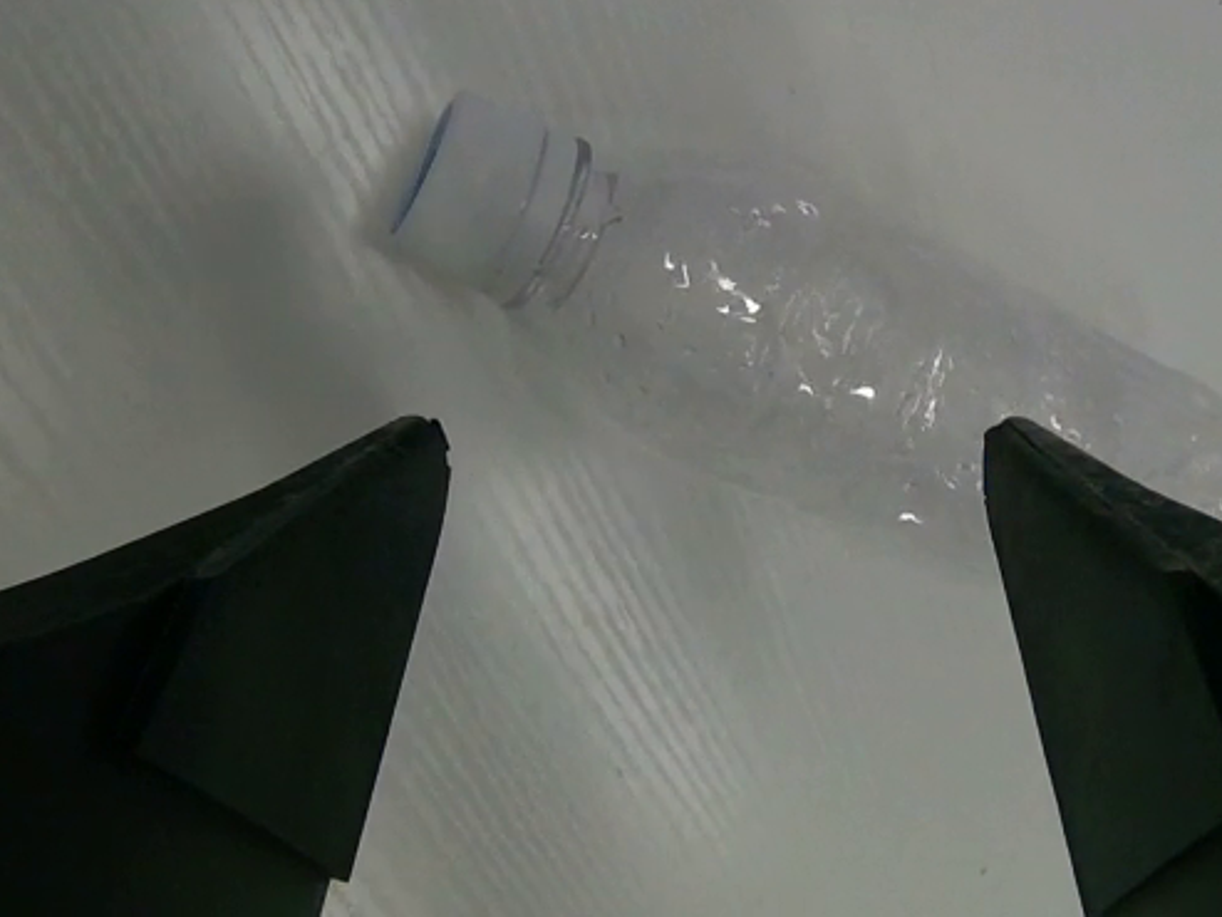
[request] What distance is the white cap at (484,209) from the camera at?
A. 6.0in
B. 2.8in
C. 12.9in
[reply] A
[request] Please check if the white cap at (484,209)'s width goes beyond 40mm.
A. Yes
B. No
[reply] B
